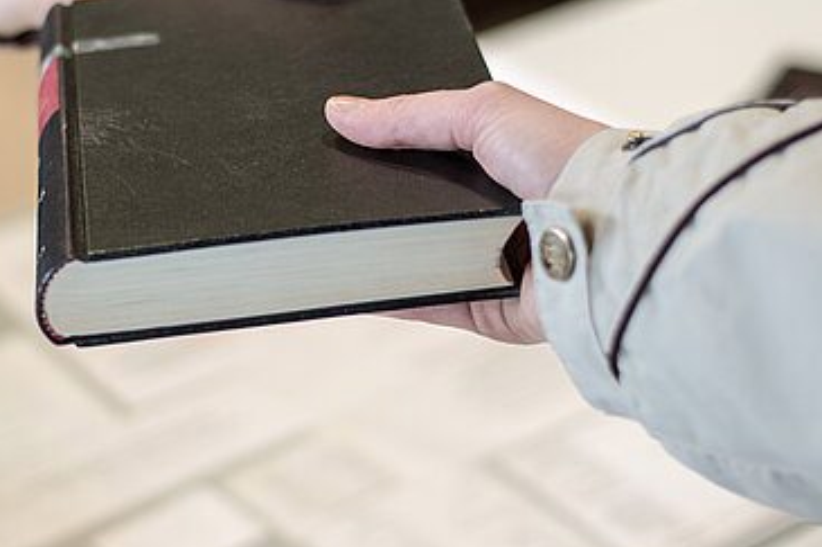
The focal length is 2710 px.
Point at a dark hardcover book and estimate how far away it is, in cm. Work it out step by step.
Position in the image: (253, 160)
Opposite edges: (41, 178), (474, 160)
Size in the image = sqrt((474 - 41)**2 + (178 - 160)**2) = 433 px
Physical size ~ 16.5 cm
Depth = focal length * physical size / size in the image = 2710 * 16.5 / 433 = 103.3 cm
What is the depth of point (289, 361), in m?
1.420
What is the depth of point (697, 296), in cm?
92.1
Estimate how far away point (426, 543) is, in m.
1.283
